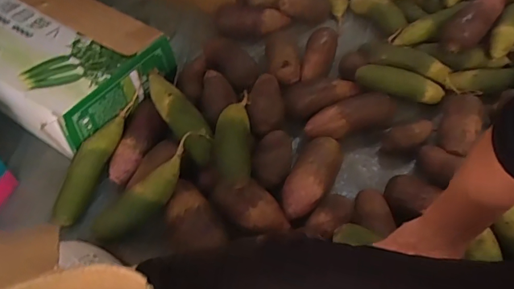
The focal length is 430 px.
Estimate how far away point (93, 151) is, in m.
0.728
